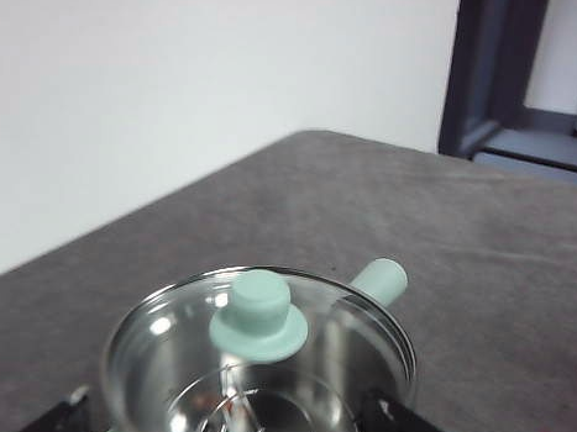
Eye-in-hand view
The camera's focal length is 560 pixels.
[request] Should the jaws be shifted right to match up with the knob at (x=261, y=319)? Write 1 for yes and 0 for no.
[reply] 1
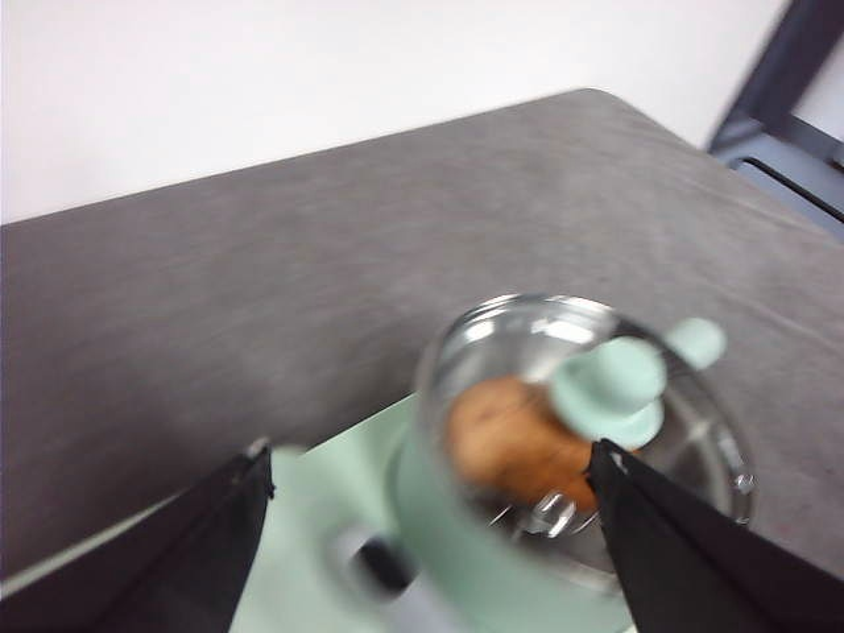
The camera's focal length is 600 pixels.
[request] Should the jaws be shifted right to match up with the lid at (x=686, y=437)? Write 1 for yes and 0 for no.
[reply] 1
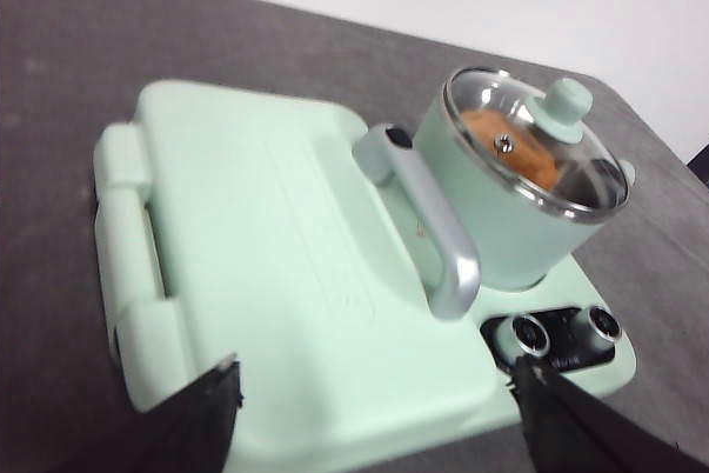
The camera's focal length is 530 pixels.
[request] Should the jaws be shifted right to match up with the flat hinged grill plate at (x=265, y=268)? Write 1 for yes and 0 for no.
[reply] 0
